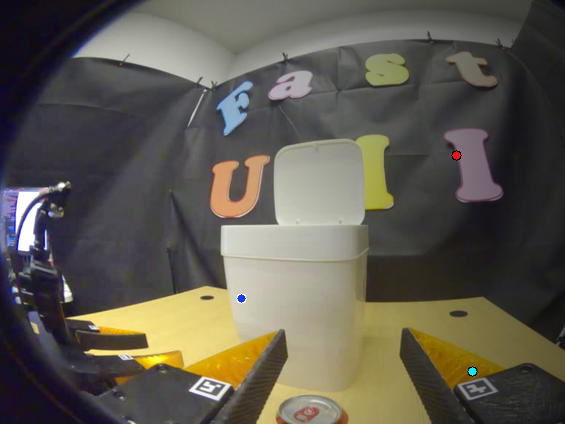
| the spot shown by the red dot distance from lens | 22.7 in. |
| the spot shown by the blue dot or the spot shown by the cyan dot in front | The spot shown by the cyan dot. |
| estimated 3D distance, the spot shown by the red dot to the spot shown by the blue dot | 29.6 in. |
